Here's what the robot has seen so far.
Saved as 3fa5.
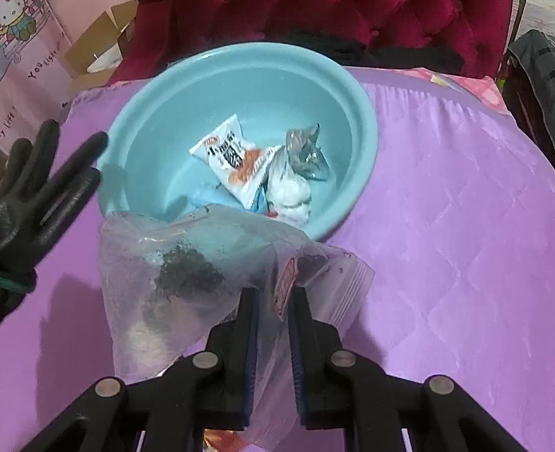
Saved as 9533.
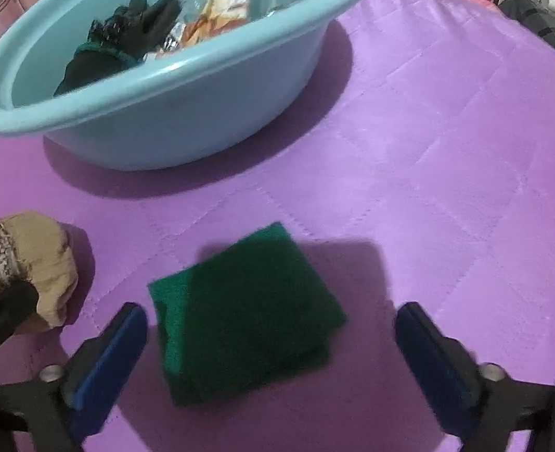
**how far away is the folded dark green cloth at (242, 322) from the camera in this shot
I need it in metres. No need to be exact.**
0.13

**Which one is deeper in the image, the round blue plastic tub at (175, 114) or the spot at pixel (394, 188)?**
spot at pixel (394, 188)

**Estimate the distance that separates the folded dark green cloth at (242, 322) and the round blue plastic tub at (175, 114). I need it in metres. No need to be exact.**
0.09

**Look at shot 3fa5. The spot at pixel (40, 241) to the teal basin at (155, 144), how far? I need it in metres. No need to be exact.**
0.23

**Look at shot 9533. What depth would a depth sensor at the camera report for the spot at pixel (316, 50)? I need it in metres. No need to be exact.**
0.16

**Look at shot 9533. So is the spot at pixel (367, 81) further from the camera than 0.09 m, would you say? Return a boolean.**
True

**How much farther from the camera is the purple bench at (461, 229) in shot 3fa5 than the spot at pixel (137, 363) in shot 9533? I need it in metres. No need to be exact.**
0.16

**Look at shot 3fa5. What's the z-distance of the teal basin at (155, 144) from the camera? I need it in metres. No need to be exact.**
0.34

